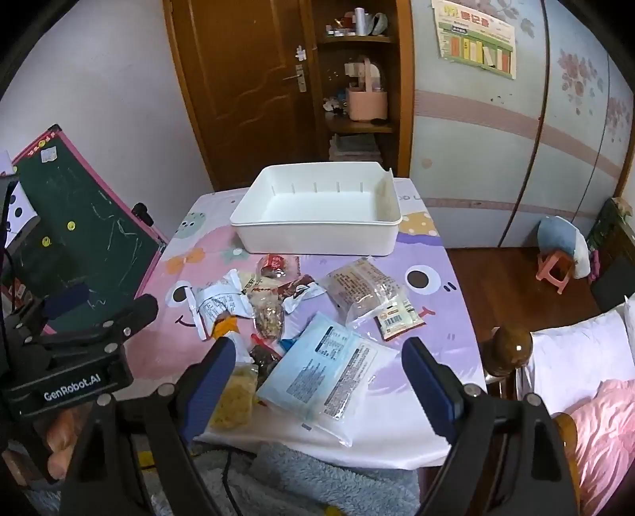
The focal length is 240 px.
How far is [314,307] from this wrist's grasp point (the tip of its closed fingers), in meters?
0.26

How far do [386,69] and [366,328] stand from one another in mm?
1052

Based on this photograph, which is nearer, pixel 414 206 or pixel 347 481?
pixel 347 481

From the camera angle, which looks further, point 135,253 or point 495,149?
point 495,149

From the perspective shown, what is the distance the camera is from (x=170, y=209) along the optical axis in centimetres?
121.6

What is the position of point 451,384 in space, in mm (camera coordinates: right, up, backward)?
(51, -42, -75)

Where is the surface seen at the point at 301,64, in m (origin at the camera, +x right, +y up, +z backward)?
(-0.101, 1.245, -1.046)

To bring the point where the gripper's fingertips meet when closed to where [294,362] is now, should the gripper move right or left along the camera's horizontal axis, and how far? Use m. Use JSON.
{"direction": "left", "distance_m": 0.031}

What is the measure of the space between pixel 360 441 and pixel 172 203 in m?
1.49

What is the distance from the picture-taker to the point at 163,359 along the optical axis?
0.35 metres

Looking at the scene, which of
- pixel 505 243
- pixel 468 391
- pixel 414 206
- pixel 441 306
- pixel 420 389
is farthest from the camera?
pixel 505 243

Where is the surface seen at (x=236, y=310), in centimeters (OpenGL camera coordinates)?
(-12.7, -5.7, -35.9)

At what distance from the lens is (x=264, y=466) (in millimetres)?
210

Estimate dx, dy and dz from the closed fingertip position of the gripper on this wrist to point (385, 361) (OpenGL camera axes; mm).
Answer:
(87, -78, -166)

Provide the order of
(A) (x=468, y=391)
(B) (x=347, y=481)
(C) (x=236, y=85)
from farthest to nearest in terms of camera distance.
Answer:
(C) (x=236, y=85) > (B) (x=347, y=481) > (A) (x=468, y=391)

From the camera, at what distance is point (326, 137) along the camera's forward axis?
1416mm

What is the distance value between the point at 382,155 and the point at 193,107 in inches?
50.86

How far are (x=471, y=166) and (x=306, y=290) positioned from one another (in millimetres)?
1056

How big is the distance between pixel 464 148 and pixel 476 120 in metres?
0.15

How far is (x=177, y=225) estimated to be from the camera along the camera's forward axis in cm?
129.2

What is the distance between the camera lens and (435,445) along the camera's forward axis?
0.22m

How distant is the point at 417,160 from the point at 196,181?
55.67 inches

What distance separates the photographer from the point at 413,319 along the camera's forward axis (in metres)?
0.34

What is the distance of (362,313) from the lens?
0.33m

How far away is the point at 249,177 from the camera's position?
1674 millimetres

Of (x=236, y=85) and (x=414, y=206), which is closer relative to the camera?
(x=414, y=206)

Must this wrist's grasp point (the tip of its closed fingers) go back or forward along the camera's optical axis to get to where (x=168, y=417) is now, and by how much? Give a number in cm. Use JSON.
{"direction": "back", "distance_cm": 7.2}
